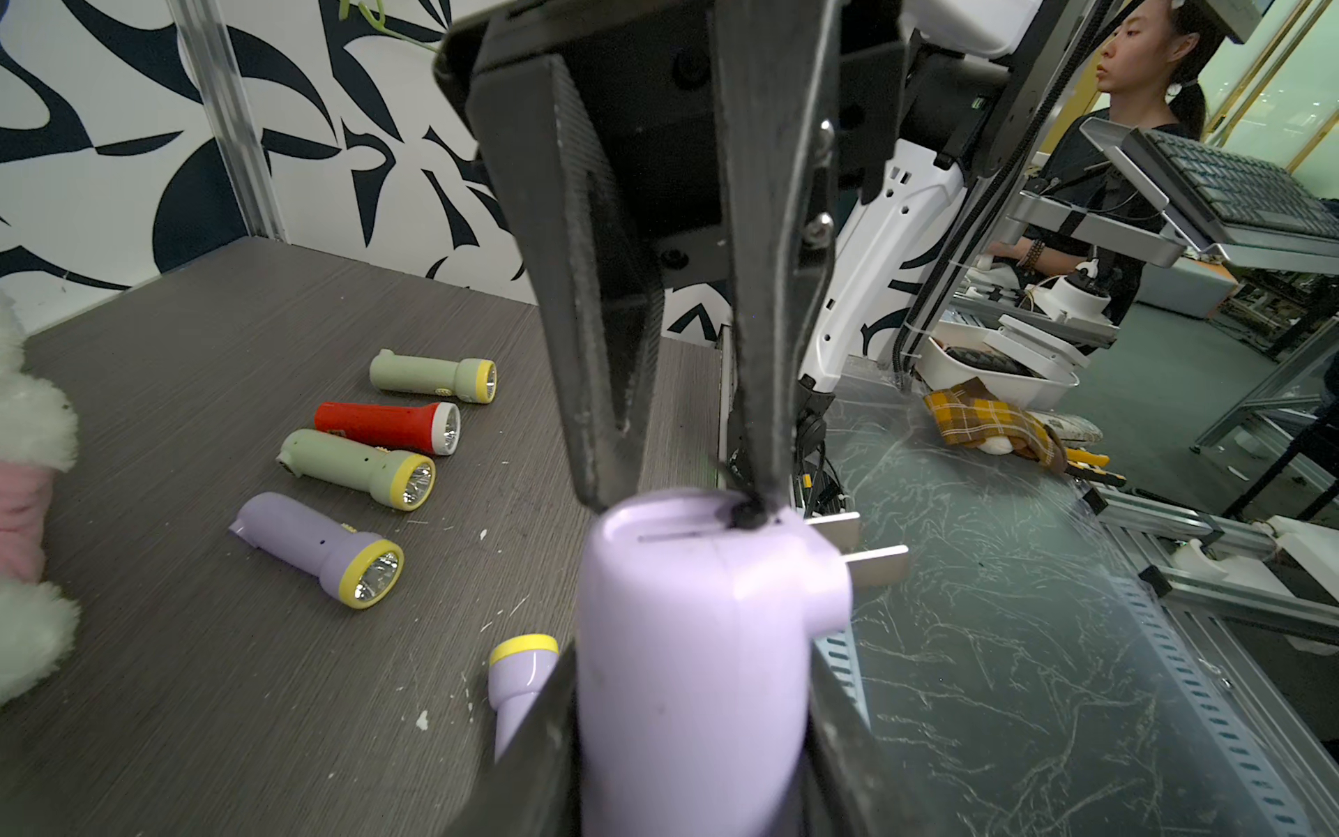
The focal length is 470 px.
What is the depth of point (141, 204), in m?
0.571
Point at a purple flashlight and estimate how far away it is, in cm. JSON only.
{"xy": [356, 562], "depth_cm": 33.0}
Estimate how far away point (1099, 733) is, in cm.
40.3
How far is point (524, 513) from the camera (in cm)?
44.0
